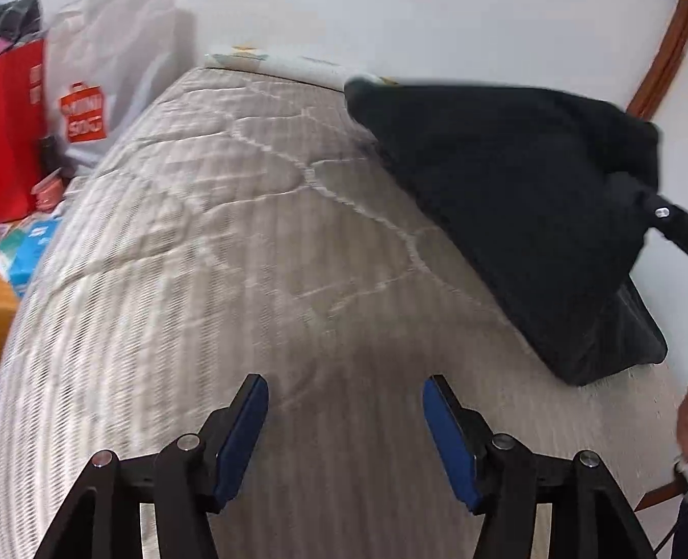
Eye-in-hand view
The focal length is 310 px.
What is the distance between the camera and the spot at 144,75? Its depth is about 325 mm.
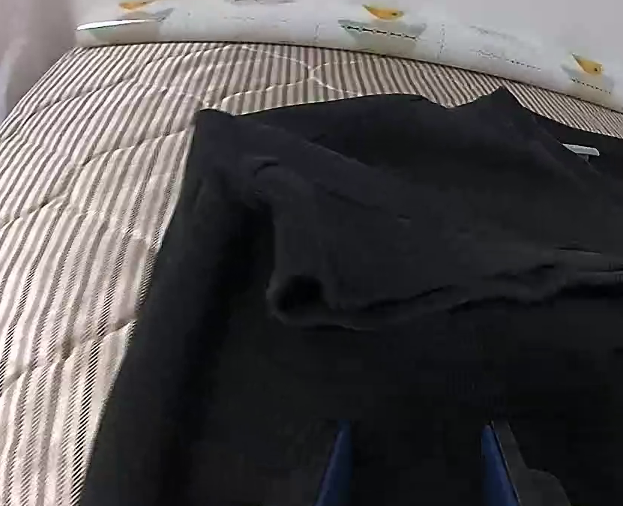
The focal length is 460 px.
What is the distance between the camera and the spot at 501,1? Its depth is about 424 mm.
